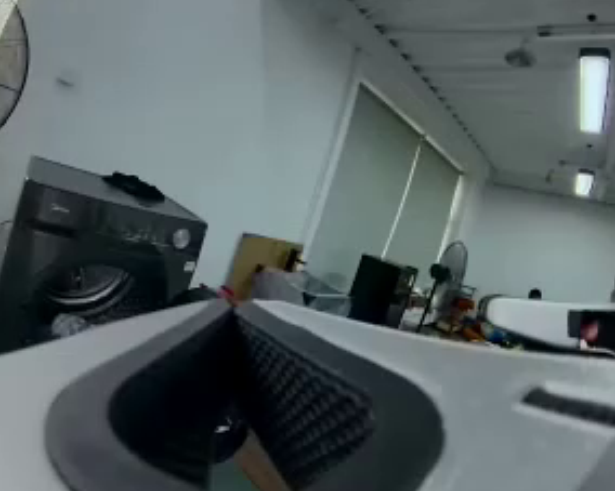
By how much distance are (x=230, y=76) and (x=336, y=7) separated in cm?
111.6

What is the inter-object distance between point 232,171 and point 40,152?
1151 millimetres

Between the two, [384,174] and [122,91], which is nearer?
[122,91]

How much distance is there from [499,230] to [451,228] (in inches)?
33.87

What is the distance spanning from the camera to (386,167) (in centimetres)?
366.7

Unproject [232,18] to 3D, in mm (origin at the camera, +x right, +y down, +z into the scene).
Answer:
(-409, -1364, 1632)

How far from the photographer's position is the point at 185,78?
5.154ft

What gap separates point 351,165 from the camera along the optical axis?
317.7cm

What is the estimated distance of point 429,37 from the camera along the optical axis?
2451mm

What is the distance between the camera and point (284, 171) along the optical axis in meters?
2.356

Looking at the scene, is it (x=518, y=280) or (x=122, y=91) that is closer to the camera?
(x=122, y=91)

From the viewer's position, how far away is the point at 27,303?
2.491 ft

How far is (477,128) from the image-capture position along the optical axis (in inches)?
166.54

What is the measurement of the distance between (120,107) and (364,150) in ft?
8.051

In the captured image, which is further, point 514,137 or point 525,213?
point 525,213

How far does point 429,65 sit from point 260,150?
206.9cm

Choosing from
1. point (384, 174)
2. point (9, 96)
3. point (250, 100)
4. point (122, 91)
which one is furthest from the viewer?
point (384, 174)

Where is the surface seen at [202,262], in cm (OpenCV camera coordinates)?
(-67.0, 13.1, 210.2)

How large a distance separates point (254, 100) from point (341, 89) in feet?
3.015

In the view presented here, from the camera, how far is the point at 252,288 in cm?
240.7

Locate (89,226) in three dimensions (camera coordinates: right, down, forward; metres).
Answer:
(-0.592, -0.026, 0.790)

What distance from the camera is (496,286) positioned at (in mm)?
5456

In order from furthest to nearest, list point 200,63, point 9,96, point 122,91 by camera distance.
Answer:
1. point 200,63
2. point 122,91
3. point 9,96
